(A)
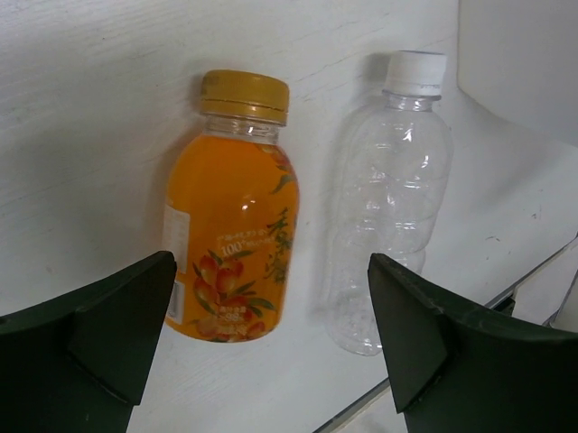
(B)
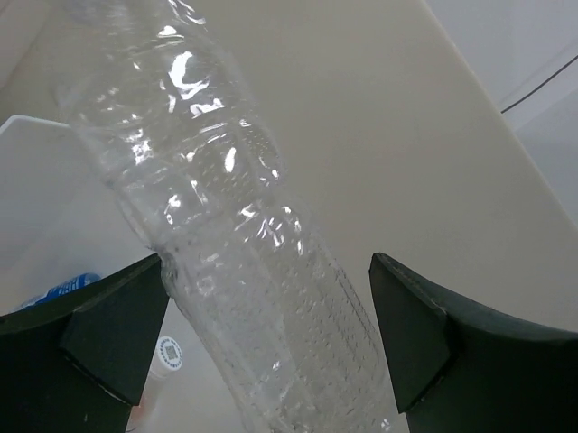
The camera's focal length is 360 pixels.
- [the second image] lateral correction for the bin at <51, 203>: left
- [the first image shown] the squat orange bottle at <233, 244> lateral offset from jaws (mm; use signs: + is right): -15
